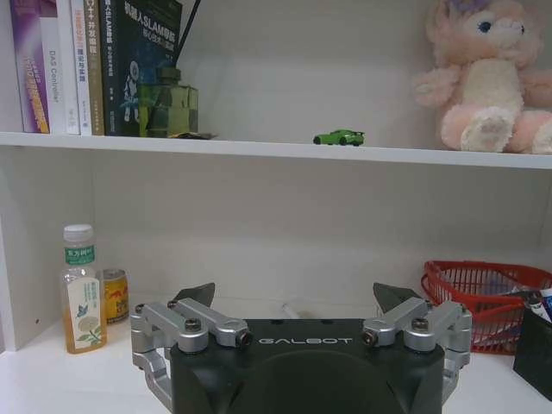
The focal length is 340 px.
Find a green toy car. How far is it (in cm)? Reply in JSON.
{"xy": [339, 136], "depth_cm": 50.8}
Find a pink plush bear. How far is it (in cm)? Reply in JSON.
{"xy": [486, 78], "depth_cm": 53.8}
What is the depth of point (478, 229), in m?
0.718
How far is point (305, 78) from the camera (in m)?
0.672
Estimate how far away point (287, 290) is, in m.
0.759
